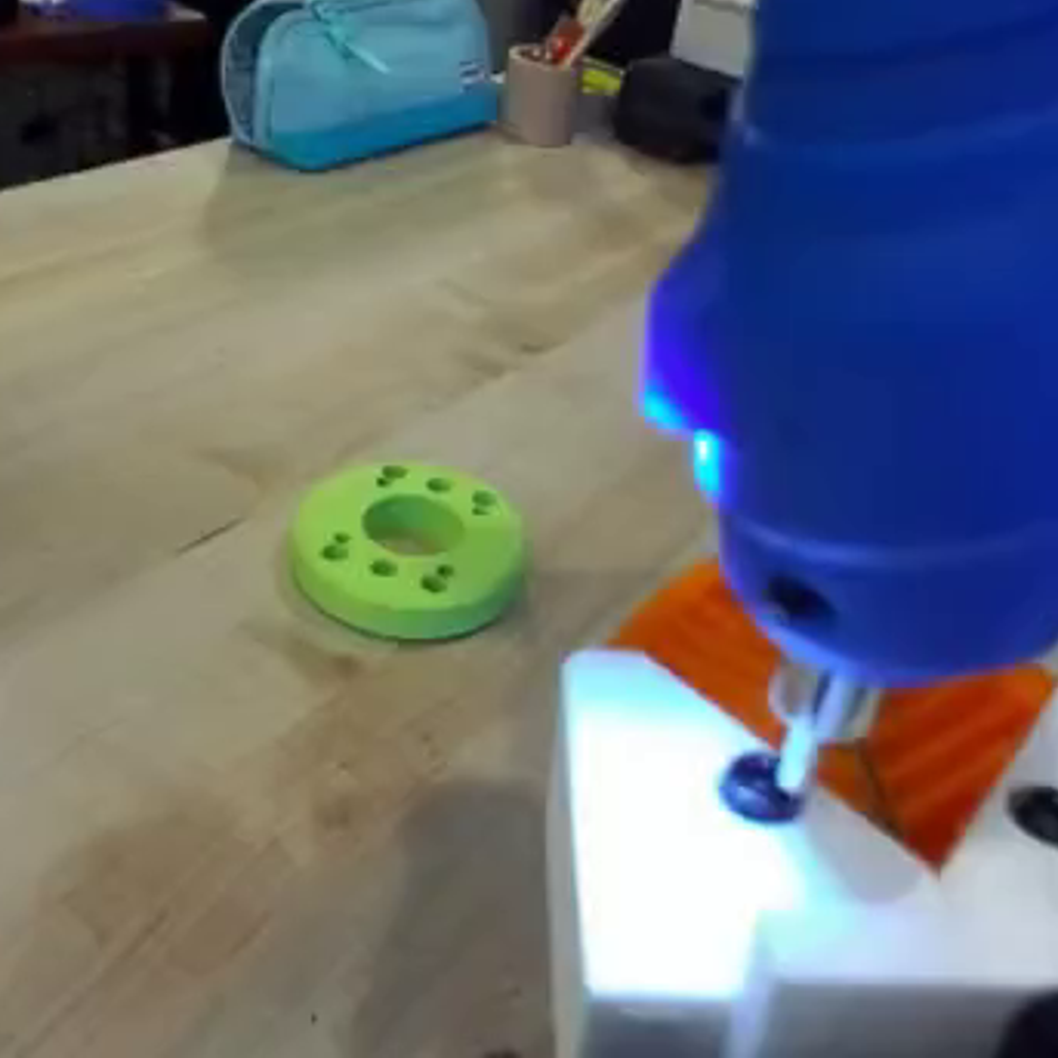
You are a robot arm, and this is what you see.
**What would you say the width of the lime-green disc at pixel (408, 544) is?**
Looks like 8.7 cm.

